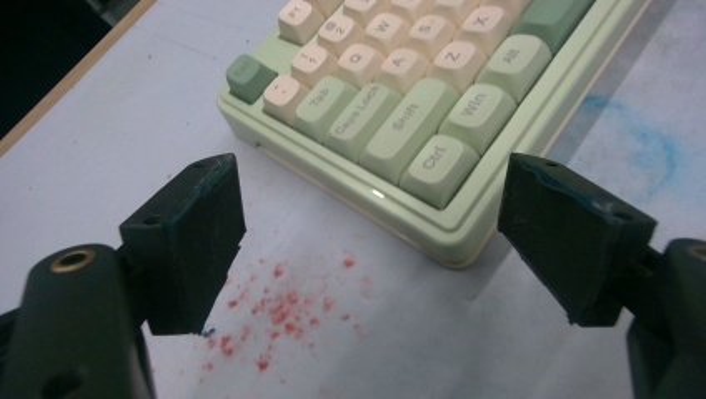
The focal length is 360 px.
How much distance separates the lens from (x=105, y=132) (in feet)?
0.872

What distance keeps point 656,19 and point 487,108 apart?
8.9cm

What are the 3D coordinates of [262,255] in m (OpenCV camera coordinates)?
(-0.041, 0.025, 0.161)

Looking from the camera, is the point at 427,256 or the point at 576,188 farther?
the point at 427,256

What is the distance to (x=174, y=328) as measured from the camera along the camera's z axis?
75 millimetres

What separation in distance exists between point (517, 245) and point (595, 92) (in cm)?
8.4

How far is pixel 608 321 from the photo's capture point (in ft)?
0.251

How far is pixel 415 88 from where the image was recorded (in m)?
0.133

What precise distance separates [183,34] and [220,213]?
26.6 centimetres

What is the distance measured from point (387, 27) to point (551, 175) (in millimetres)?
101

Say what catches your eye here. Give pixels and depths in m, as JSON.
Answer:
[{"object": "Ctrl key", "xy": [437, 160], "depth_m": 0.117}]

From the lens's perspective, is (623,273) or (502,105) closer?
(623,273)

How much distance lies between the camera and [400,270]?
0.135 metres

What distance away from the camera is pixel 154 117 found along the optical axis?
25.0 cm

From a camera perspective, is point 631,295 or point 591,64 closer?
point 631,295

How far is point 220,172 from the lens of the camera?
3.63 inches

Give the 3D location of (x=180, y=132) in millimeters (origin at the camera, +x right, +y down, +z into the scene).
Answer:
(-110, -43, 229)

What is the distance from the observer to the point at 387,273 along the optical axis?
0.136m
